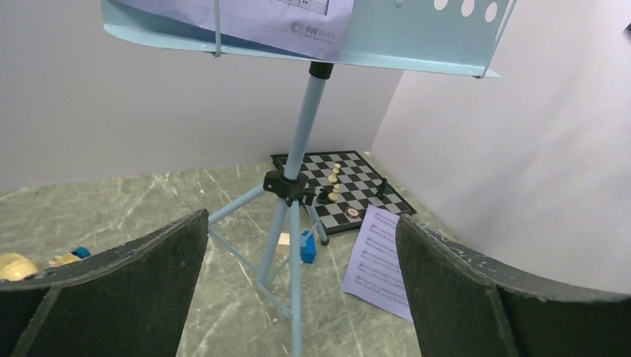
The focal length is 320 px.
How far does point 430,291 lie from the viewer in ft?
0.345

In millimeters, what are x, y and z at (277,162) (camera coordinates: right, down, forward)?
(-104, -51, 910)

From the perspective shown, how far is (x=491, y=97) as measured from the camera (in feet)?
2.683

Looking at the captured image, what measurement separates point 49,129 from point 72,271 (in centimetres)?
69.4

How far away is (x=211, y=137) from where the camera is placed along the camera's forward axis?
2.613 ft

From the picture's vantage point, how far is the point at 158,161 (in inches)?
29.72

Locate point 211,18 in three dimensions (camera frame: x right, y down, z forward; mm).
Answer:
(-67, -106, 208)

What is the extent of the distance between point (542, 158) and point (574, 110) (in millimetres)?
118

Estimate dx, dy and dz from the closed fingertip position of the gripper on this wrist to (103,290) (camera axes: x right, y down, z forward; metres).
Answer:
(-0.044, 0.009, -0.074)

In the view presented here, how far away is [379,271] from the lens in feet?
2.307

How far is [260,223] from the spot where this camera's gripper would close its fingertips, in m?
0.594

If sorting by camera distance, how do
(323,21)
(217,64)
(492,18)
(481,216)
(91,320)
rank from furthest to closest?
(481,216)
(217,64)
(492,18)
(323,21)
(91,320)

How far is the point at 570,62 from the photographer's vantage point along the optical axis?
0.683m

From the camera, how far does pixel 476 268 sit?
84mm

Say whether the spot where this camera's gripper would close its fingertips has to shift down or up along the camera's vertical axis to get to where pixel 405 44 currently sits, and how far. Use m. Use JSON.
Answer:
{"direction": "up", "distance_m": 0.150}

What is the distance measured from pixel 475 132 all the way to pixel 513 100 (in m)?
0.119

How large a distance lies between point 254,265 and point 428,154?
642 millimetres

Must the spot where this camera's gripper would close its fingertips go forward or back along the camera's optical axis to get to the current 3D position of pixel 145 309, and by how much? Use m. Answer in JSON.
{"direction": "back", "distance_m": 0.055}

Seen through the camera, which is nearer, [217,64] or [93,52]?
[93,52]

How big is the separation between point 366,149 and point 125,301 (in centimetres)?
111.3

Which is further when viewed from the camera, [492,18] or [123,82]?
[123,82]

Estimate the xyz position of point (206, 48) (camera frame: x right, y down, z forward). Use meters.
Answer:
(-0.070, -0.085, 0.207)

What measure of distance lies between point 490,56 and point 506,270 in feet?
1.205

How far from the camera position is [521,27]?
0.746 m

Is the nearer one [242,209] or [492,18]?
[492,18]

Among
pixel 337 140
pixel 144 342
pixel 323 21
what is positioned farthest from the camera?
pixel 337 140

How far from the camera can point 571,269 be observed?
72.3cm
